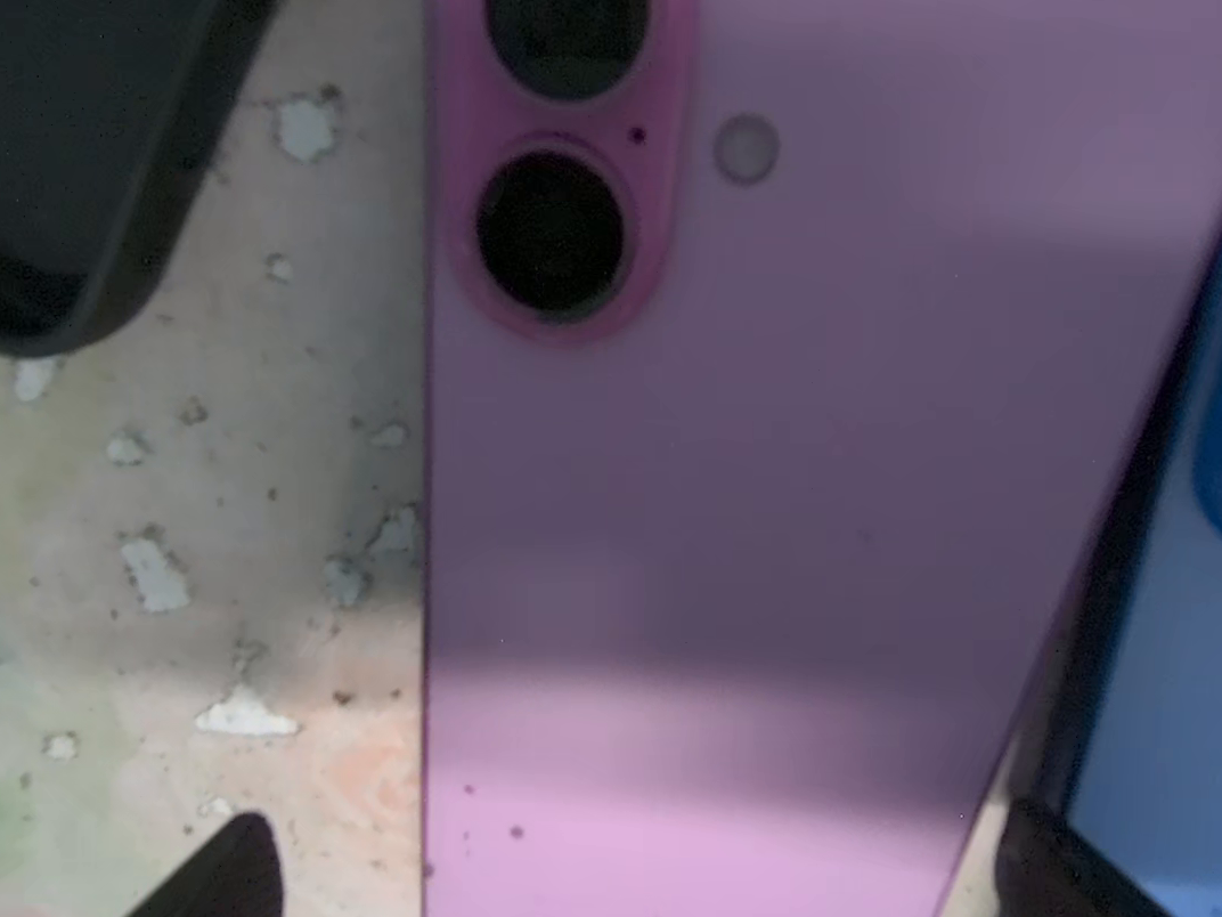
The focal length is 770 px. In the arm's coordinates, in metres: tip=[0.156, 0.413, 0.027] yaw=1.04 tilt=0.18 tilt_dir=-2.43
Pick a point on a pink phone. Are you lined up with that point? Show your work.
Pink phone: at (815, 459)
Going straight down, the gripper lands at: (626, 798)
Gap right in the image ≈ 0.019 m
Gap up in the image ≈ 0.048 m
Image right, in the arm's axes = (cos(yaw), sin(yaw)) = (cos(1.04), sin(1.04)) = (0.506, 0.862)
Image up, in the arm's axes = (-sin(yaw), cos(yaw)) = (-0.862, 0.506)
Move = gap right × image right + gap up × image up = 0.019 × (0.506, 0.862) + 0.048 × (-0.862, 0.506) = (-0.032, 0.041) m
New position = tip + move = (0.156, 0.413) + (-0.032, 0.041) = (0.124, 0.454) m
Distance to move = √((-0.032)² + 0.041²) = 0.052 m
Lined up (within 0.02 m)? 0.052 ≥ 0.02, so no
